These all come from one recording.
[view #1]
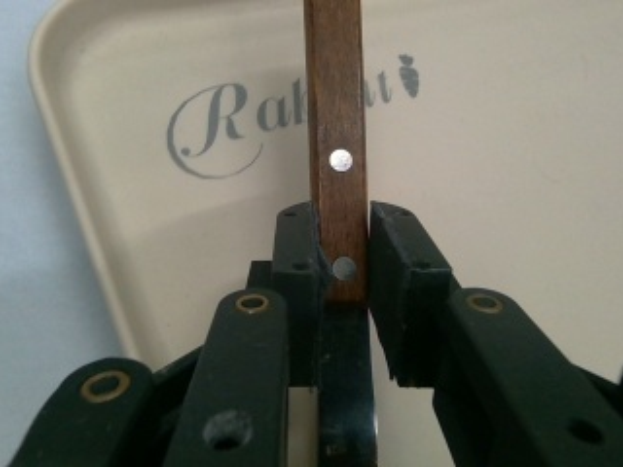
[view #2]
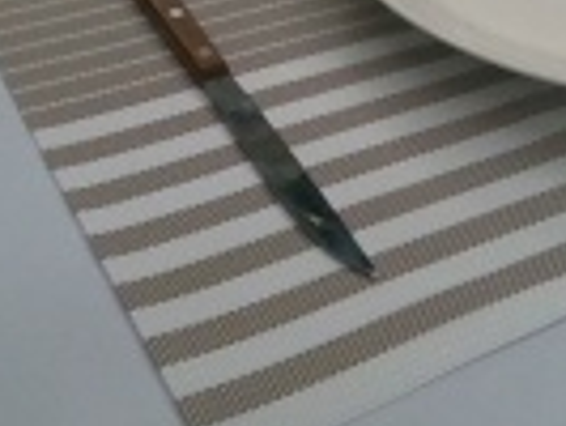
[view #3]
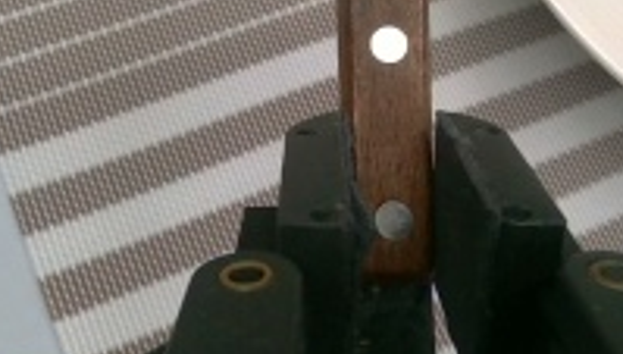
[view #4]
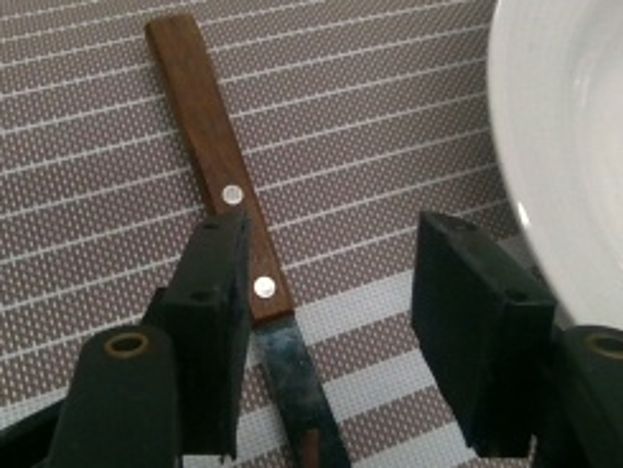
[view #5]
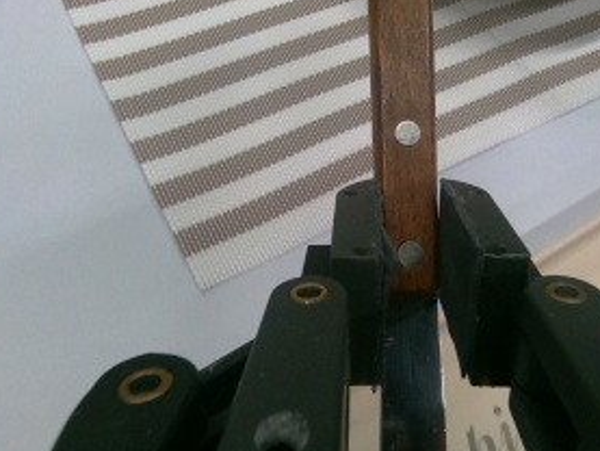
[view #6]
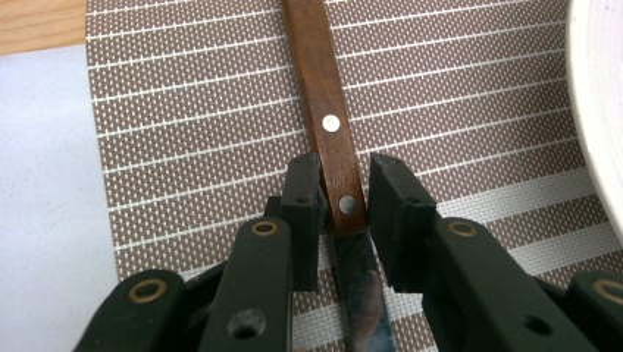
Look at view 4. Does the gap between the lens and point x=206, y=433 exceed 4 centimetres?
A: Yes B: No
A
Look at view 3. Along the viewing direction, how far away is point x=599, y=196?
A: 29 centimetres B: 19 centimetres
B
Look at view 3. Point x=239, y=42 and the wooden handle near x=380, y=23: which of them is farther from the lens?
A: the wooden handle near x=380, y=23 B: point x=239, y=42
B
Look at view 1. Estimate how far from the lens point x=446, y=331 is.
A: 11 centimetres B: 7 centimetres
B
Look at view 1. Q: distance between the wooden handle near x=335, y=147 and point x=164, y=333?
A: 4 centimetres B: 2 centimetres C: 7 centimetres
C
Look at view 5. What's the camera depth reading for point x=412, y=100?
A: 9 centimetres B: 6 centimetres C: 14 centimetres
A
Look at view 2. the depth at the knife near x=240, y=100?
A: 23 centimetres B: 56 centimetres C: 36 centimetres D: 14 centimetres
C
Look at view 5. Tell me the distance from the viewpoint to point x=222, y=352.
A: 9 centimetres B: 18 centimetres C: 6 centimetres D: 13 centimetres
B
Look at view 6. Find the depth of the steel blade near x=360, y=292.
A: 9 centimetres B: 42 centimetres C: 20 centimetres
A
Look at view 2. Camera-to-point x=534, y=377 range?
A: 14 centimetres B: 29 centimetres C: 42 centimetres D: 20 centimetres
B
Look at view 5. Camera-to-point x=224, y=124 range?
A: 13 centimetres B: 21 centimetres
B
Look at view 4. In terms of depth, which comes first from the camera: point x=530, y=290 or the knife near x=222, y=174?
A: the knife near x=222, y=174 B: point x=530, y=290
B
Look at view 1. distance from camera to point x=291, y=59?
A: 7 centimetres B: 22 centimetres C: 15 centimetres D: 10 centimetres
C
